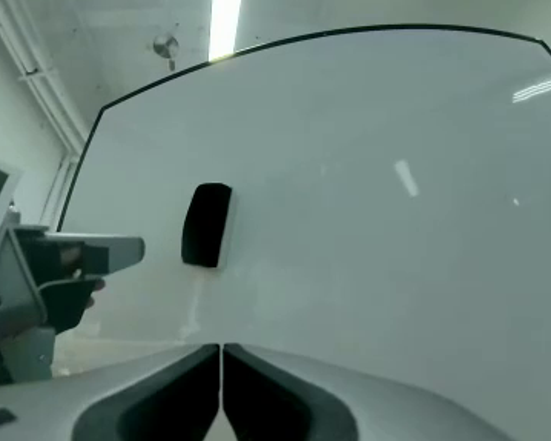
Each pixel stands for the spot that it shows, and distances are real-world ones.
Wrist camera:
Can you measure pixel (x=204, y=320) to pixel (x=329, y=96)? Approximately 0.372 meters
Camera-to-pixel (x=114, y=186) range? Approximately 0.380 meters
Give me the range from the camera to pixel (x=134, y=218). Approximately 0.339 meters
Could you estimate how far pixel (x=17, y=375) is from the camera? Approximately 0.066 meters
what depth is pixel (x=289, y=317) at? Approximately 0.248 meters
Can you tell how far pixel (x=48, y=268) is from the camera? Approximately 0.098 meters
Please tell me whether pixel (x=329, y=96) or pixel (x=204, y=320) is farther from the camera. Pixel (x=329, y=96)
